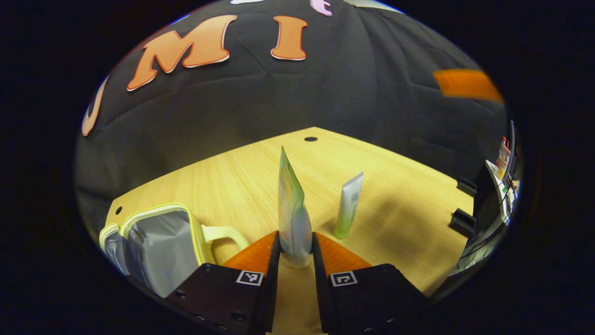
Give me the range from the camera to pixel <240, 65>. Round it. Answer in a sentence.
The camera sees pixel <240, 65> at a depth of 36 cm.

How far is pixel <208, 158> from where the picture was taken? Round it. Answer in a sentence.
The image puts pixel <208, 158> at a depth of 49 cm.

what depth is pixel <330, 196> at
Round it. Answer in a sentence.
Measured from the camera, pixel <330, 196> is 28 cm away.

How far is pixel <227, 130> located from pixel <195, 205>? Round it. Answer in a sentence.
The straight-line distance between pixel <227, 130> and pixel <195, 205> is 34 cm.

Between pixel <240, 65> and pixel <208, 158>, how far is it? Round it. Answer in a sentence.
In the real scene, pixel <208, 158> and pixel <240, 65> are separated by 41 cm, point to point.

